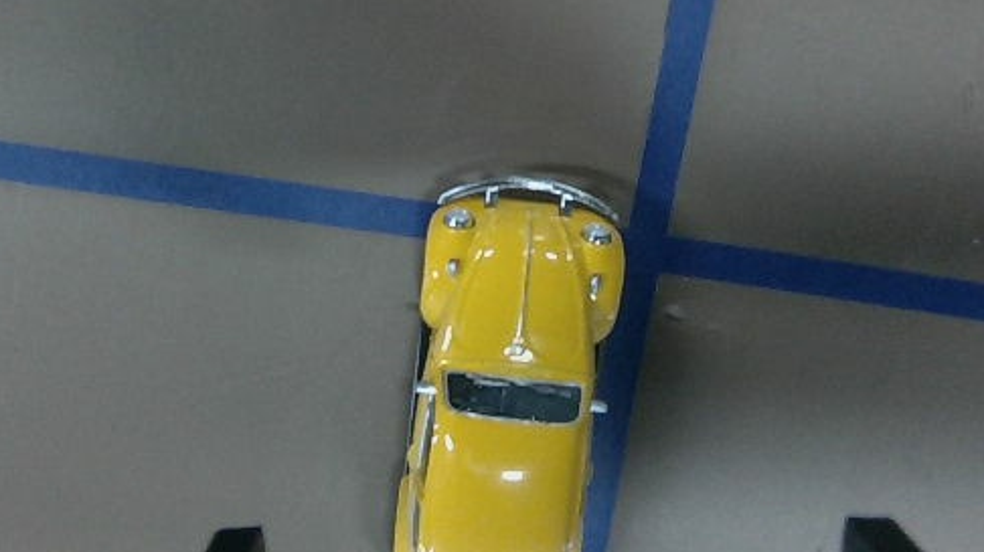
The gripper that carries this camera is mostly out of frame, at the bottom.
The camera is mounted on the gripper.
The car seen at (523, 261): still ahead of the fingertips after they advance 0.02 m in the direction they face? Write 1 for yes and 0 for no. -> 1
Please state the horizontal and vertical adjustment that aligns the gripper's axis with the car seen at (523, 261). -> left 0.002 m / up 0.040 m
